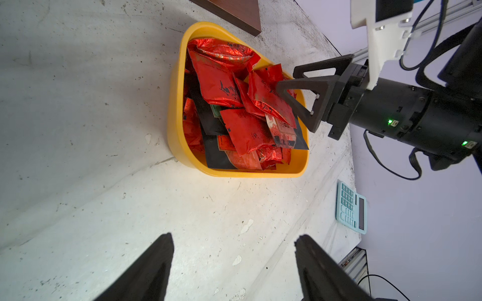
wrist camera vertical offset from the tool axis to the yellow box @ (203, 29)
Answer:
113 mm up
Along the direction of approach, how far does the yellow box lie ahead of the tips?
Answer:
158 mm
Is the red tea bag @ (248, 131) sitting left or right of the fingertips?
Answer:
right
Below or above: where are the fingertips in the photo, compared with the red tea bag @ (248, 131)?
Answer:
below
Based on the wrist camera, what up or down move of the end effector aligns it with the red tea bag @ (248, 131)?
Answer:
13 mm up
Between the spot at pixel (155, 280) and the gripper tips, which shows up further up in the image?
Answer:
the gripper tips
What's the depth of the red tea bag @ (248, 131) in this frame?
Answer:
206 mm
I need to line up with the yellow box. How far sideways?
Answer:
36 mm to the left
